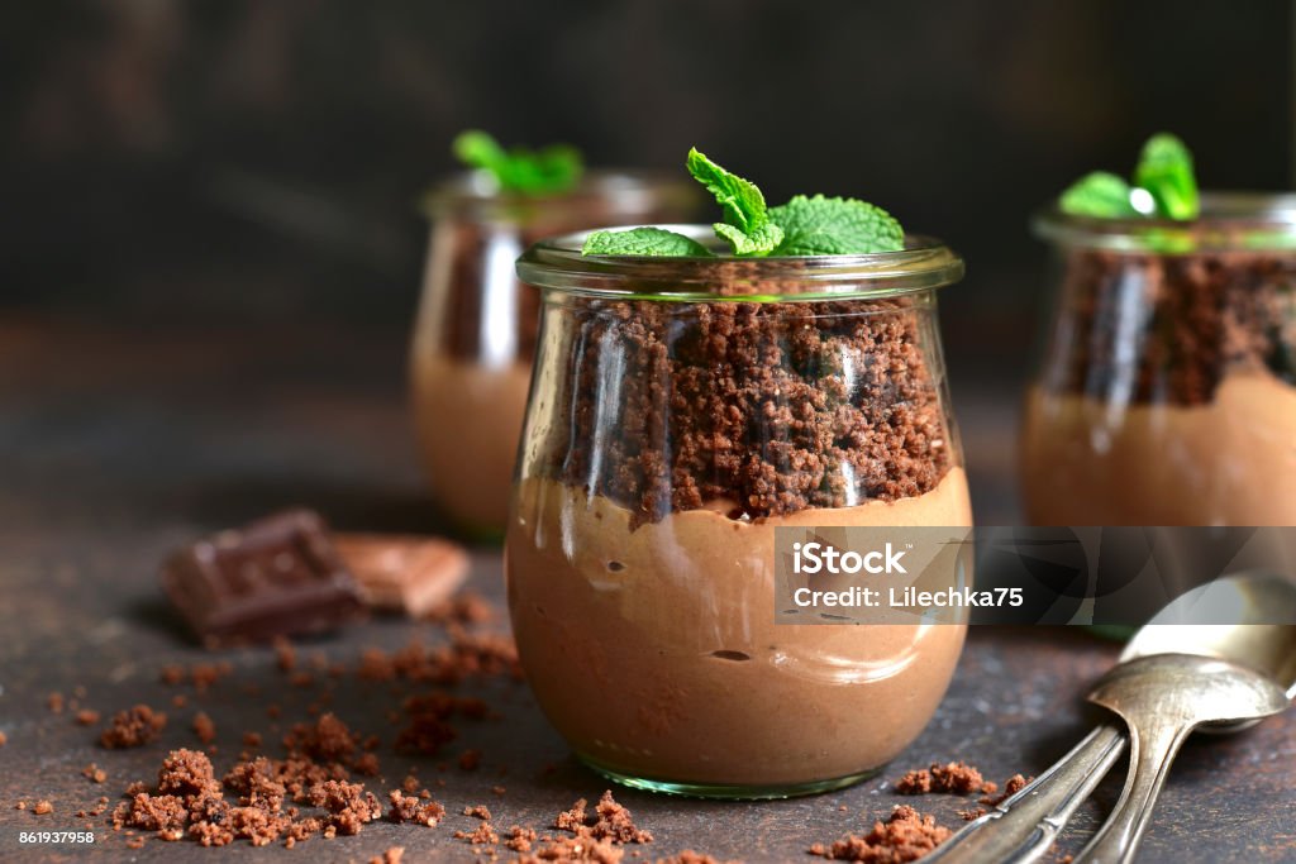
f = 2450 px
<question>Give me the width of the chocolate mousse dessert at pixel x=718, y=488, please.</question>
<answer>6.8 cm</answer>
<question>Estimate the physical length of the glass jar rim at pixel x=739, y=271 from the picture.</question>
<answer>6.6 cm</answer>
<question>Give an estimate of the overall length of the mint sprig at pixel x=762, y=223.</question>
<answer>4.8 cm</answer>
<question>What would the dark chocolate piece at pixel x=263, y=582 measure tip to tip?</question>
<answer>3.7 cm</answer>
<question>Tell me the distance from the camera to the chocolate mousse dessert at pixel x=718, y=488.</question>
<answer>36.2 cm</answer>
<question>distance the chocolate mousse dessert at pixel x=718, y=488 and the glass jar rim at pixel x=739, y=271</question>
<answer>3.2 cm</answer>
